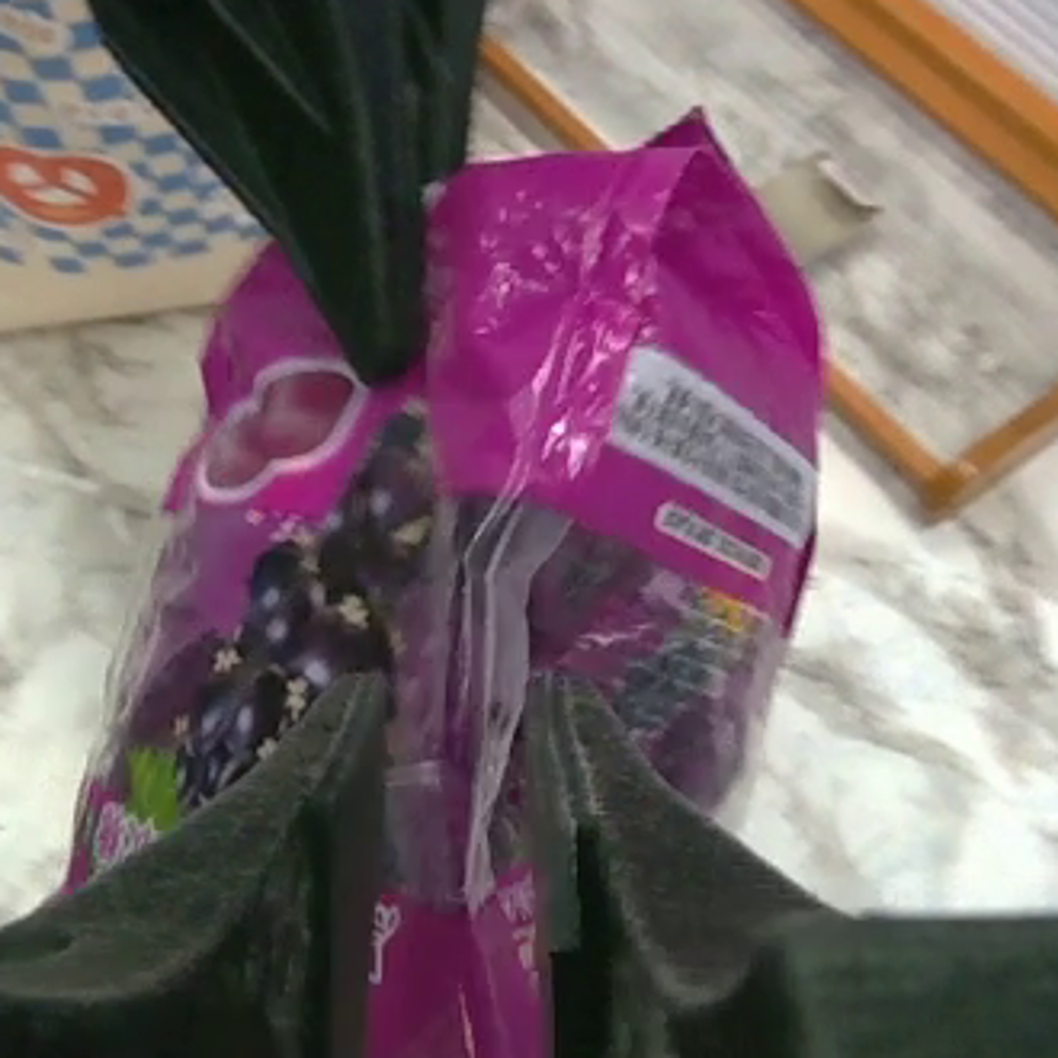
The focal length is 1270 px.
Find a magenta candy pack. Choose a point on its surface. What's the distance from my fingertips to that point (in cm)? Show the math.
Where the fingertips would meet: at (457, 696), depth ≈ 14.9 cm
Magenta candy pack: at (578, 495), depth ≈ 15.4 cm
Forward = object depth - fingertip depth = 15.4 - 14.9 = 0.5 cm
Right of the fingertips ≈ 1.4 cm
Down from the fingertips ≈ -2.4 cm
Total distance = √(forward² + right² + down²) = √(0.5² + 1.4² + (-2.4)²) = 2.8 cm
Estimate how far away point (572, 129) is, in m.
0.622
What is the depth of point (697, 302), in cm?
17.1
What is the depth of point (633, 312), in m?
0.159
